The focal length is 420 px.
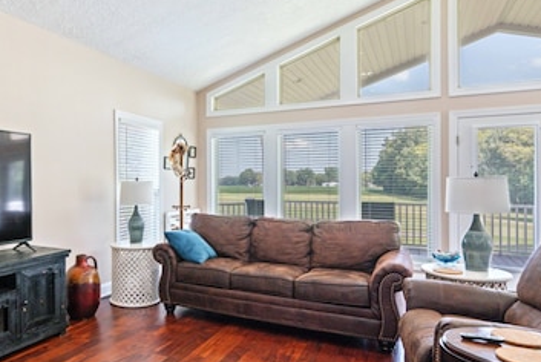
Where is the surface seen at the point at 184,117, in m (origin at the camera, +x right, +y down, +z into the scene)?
(-1.30, -0.94, 6.06)

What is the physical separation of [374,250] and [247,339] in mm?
1465

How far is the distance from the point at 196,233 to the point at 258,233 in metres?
0.68

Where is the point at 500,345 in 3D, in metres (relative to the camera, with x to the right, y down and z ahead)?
(0.97, 0.73, 2.06)

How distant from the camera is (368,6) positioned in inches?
225

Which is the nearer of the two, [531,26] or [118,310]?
[118,310]

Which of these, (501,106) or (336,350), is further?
(501,106)

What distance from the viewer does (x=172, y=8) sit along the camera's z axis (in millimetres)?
4055

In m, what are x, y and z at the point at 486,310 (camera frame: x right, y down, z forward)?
(1.30, 0.82, 2.94)

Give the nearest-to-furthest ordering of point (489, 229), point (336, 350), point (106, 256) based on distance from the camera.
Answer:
point (336, 350) < point (106, 256) < point (489, 229)

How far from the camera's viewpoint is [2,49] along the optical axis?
324 centimetres

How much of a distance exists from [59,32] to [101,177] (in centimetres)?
154

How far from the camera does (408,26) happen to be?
5.67 meters

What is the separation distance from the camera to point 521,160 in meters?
5.15

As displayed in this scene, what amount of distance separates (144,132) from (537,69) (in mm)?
4372

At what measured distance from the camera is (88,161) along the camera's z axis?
165 inches

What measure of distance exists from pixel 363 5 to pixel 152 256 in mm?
4046

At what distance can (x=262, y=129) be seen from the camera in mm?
6098

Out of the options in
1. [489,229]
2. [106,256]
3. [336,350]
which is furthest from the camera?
[489,229]

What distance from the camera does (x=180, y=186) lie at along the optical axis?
18.1 ft

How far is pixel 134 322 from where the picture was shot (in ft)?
12.1

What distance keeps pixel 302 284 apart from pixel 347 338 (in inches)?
24.1

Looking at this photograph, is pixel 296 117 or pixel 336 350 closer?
pixel 336 350
